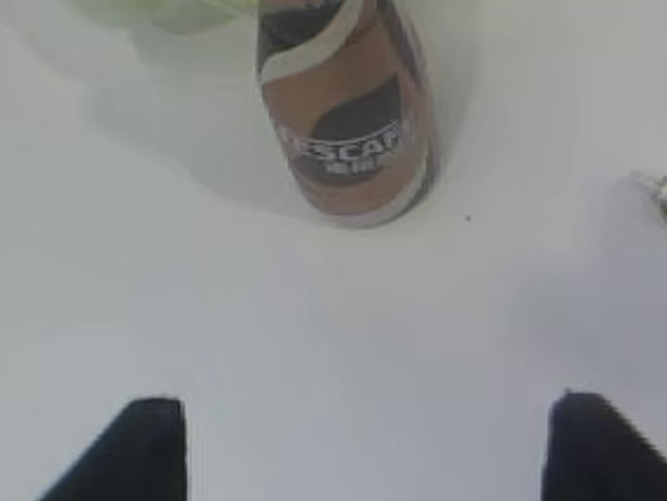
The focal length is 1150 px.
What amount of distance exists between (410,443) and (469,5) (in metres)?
0.19

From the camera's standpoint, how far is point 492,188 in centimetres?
44.2

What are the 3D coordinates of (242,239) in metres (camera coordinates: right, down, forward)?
(-0.036, -0.004, 0.451)

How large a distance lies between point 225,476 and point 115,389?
2.19 inches

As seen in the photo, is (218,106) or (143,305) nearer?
(143,305)

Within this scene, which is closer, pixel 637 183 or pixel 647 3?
pixel 637 183

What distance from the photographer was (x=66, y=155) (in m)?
0.48

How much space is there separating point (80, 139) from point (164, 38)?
0.06 m

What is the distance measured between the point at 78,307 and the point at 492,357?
6.33 inches

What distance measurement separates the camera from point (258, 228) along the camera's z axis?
45.1cm

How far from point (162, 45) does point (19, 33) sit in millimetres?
69

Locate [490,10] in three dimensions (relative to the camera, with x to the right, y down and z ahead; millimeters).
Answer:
(66, -101, 478)

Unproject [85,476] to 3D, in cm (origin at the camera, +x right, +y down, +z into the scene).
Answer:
(-2.1, 1.9, 10.0)

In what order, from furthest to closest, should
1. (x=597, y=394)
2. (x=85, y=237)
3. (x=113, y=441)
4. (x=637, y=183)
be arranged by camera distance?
1. (x=85, y=237)
2. (x=637, y=183)
3. (x=597, y=394)
4. (x=113, y=441)

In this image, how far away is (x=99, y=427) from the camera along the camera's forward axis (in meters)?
0.43

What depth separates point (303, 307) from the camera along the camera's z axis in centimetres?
43.4

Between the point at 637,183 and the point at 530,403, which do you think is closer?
the point at 530,403

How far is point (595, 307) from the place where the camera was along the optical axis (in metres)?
0.41

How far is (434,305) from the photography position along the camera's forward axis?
0.42m

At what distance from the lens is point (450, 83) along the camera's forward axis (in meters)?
0.47

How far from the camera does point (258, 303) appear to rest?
438 mm

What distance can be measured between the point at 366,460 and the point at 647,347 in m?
0.10

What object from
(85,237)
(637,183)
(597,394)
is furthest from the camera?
(85,237)
